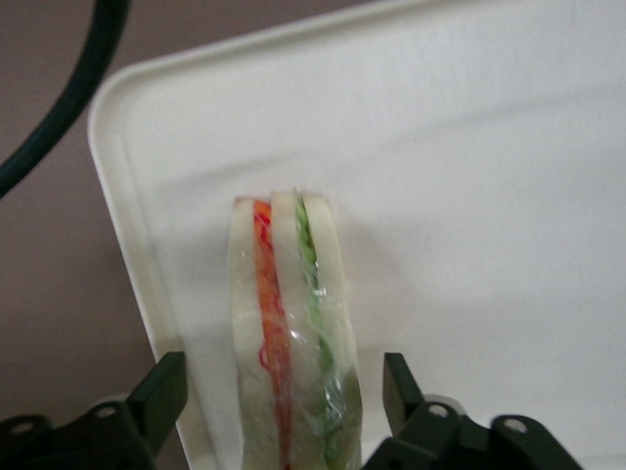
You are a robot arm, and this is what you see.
distance, fingertips to the sandwich at (291, 333) = 3cm
